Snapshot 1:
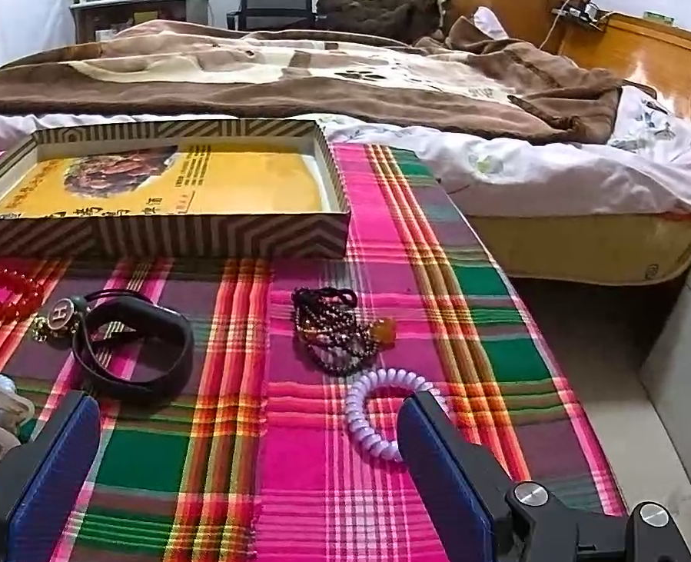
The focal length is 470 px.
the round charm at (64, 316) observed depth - 227 mm
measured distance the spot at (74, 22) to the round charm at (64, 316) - 2797 mm
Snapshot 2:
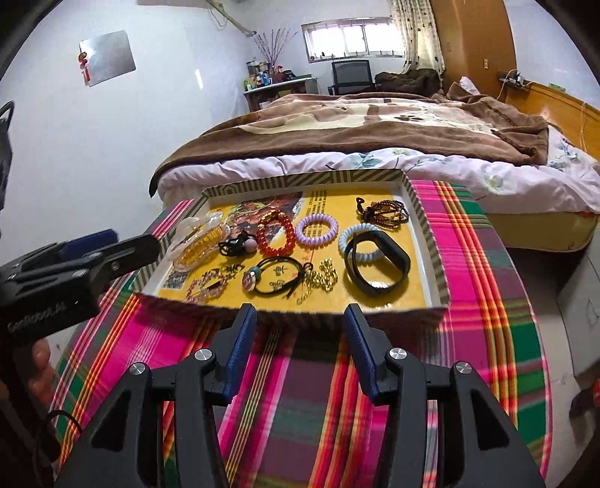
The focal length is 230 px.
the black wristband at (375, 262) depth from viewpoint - 221 mm
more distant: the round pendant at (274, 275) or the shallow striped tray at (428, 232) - the round pendant
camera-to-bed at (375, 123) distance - 748 mm
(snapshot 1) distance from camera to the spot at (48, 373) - 208 mm
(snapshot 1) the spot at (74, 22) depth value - 2124 mm
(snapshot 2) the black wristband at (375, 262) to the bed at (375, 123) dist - 758 mm
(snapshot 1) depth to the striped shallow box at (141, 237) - 295 mm
